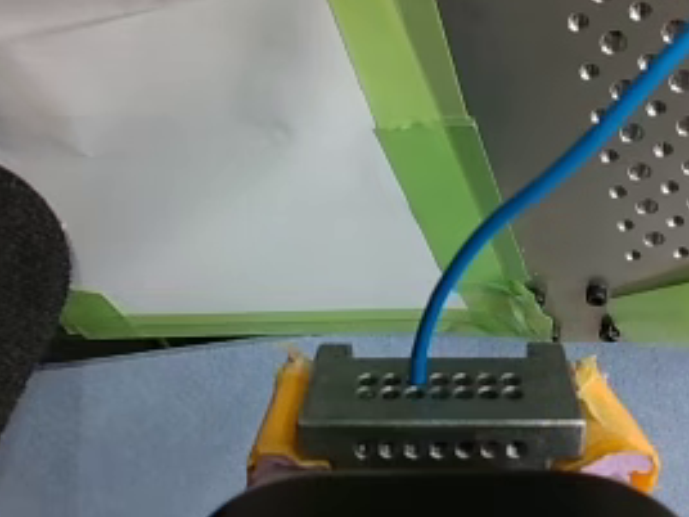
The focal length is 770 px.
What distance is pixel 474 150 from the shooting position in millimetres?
316

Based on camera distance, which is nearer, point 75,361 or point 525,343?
point 525,343

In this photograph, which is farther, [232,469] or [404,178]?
[232,469]

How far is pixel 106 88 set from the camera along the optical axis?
36.7 centimetres

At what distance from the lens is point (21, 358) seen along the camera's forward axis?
0.465 m

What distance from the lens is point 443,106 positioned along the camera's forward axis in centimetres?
30.4

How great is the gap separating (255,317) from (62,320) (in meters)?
0.157

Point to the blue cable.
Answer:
(494, 227)

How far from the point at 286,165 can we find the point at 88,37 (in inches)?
3.83

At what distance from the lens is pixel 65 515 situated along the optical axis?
0.659m

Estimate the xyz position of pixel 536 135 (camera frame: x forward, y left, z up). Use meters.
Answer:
(0.300, -0.075, 0.049)

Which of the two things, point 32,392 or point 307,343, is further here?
point 32,392

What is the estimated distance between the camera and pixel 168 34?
12.79 inches

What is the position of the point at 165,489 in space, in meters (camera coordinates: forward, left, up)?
(0.609, 0.136, -0.178)

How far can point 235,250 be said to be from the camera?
432 mm

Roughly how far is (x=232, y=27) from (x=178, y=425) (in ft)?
1.113

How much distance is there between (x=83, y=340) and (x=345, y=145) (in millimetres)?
316

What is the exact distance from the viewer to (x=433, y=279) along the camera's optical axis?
1.305 feet
